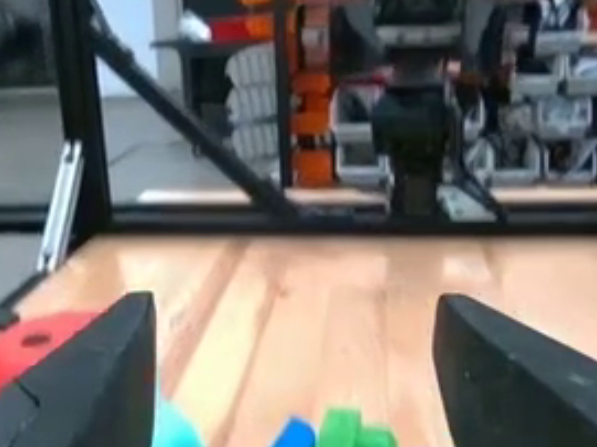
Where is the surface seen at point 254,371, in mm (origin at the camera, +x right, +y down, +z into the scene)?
(-32, 102, 498)

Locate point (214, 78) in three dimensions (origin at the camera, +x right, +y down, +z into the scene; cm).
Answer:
(-42.0, -71.9, 350.5)

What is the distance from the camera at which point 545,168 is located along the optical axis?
7.335 feet

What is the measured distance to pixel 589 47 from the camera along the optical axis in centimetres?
211.7

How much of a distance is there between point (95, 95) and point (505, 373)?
717mm

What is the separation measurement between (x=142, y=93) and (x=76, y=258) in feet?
0.605

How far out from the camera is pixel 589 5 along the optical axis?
2074mm

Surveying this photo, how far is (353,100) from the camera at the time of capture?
2484mm

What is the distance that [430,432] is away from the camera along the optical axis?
0.430 m

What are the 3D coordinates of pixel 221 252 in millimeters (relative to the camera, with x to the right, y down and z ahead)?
(-81, 29, 737)

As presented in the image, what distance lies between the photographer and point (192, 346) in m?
0.534

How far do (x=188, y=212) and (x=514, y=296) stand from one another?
373mm

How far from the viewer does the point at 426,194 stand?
76.3cm

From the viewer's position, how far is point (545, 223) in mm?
749

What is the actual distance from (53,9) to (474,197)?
0.480m

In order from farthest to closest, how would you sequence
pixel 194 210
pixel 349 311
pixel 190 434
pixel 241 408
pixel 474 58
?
1. pixel 194 210
2. pixel 349 311
3. pixel 474 58
4. pixel 241 408
5. pixel 190 434

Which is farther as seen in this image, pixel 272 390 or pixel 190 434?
pixel 272 390

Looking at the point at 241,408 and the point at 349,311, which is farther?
the point at 349,311

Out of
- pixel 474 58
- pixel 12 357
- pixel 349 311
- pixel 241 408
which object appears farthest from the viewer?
pixel 349 311

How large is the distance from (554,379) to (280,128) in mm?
2521

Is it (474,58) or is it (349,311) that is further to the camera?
(349,311)

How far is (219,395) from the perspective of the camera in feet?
1.539

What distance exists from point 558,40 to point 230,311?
178.4 centimetres
